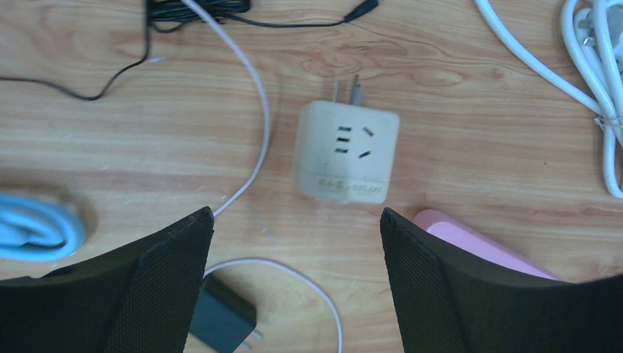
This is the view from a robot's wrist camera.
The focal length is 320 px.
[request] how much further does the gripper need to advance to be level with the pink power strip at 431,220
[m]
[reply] 0.048 m.
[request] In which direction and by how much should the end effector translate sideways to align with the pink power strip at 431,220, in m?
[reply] 0.100 m to the right.
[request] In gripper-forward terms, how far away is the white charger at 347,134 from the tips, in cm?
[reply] 5.6 cm.
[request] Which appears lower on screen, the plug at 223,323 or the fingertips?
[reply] The plug at 223,323.
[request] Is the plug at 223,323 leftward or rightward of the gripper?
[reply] Left.
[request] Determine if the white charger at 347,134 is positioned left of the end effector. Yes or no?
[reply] No.
